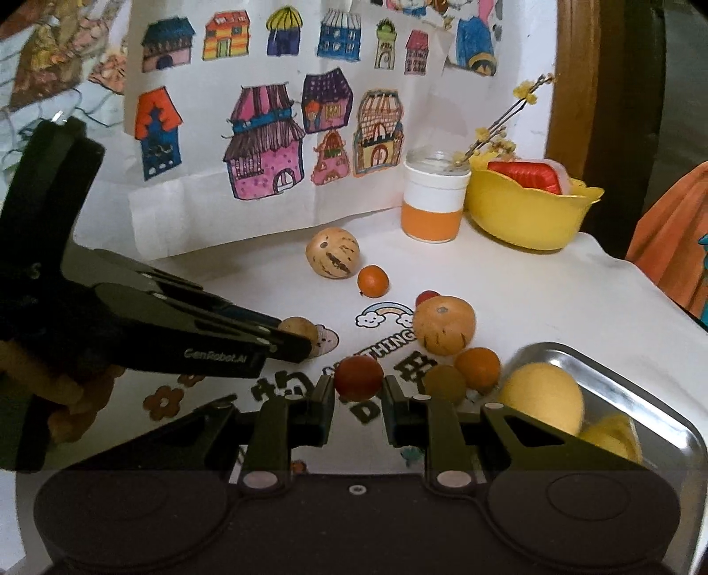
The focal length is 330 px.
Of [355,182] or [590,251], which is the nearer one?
[355,182]

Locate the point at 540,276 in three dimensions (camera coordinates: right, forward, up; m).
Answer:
(0.216, 0.350, 0.034)

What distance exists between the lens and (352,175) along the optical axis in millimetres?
344

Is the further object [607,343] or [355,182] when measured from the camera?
[355,182]

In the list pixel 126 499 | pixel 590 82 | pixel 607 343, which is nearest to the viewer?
pixel 126 499

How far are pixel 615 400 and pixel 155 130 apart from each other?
0.43 metres

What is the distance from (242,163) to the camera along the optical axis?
27.0cm

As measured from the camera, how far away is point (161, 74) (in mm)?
184

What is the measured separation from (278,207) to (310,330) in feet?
0.48

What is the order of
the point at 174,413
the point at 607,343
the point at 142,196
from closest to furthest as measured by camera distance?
the point at 174,413
the point at 142,196
the point at 607,343

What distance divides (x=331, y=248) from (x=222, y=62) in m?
0.20

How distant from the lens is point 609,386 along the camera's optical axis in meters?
0.20

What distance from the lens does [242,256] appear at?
1.060ft

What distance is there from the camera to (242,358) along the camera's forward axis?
0.14 meters

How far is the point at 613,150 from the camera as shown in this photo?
0.46 meters

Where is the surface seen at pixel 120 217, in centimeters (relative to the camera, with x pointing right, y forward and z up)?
(-21.0, 23.1, 7.8)

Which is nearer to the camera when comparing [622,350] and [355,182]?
[622,350]

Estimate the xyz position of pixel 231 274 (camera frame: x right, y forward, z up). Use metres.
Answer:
(-0.128, 0.321, 0.031)

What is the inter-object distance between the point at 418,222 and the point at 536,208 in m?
0.14

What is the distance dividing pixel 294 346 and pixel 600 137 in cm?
58.8

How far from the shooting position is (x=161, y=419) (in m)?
0.18

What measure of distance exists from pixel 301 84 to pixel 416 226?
8.48 inches

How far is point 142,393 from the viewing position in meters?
0.20
